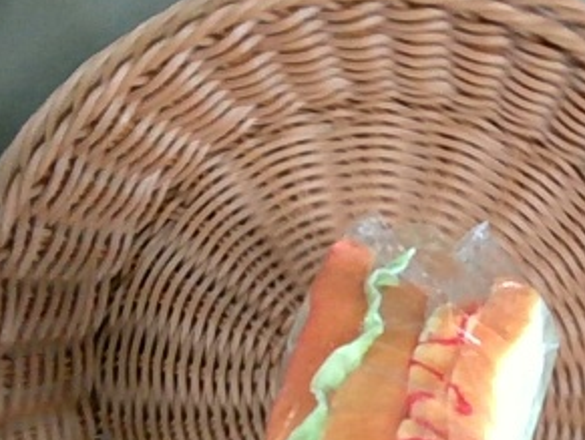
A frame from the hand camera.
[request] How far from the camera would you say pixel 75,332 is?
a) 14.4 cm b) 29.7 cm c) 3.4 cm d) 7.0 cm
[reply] b
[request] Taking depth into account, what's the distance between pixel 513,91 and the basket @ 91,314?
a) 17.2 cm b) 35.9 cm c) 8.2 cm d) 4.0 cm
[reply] a
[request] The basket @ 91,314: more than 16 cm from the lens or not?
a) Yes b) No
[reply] a
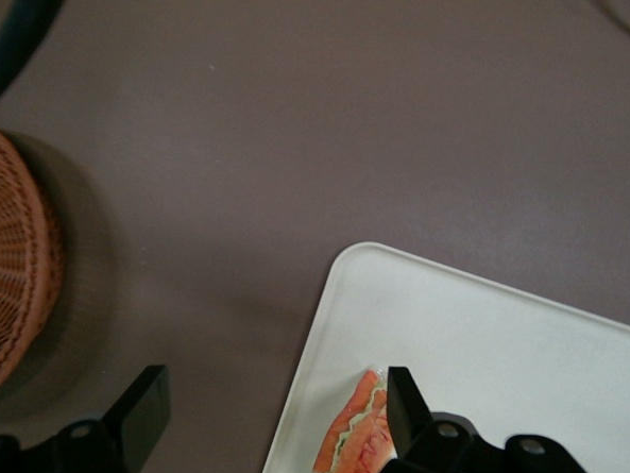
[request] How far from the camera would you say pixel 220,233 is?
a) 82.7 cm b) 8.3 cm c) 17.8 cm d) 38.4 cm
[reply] d
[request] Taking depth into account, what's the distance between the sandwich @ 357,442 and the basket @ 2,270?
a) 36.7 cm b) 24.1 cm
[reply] a
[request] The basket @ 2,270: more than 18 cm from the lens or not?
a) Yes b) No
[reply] a
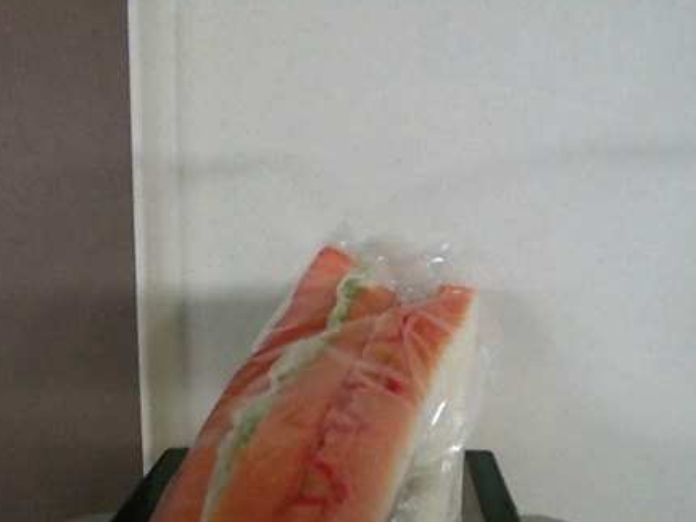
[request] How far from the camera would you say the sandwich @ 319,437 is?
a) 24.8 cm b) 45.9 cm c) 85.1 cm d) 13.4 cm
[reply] d
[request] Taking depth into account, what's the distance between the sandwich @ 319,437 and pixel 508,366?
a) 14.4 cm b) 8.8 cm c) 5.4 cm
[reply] b
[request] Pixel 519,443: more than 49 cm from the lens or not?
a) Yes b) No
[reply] b
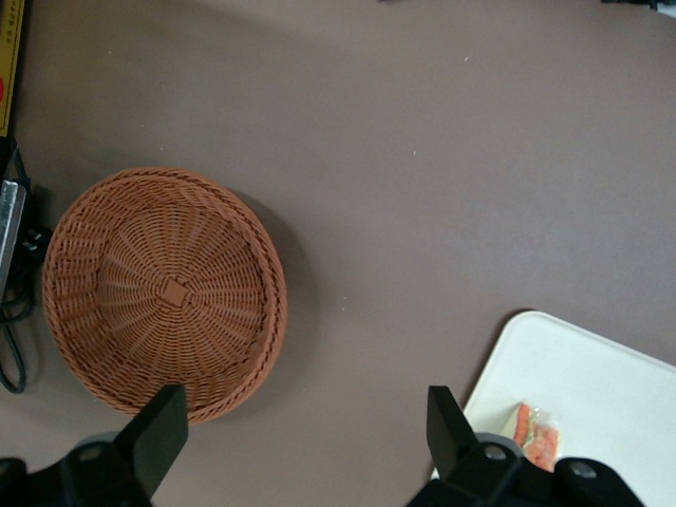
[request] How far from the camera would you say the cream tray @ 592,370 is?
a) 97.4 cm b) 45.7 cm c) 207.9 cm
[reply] b
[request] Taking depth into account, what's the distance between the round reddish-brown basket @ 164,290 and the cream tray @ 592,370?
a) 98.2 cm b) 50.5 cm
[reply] b
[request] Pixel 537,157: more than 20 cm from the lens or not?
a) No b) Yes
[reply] b
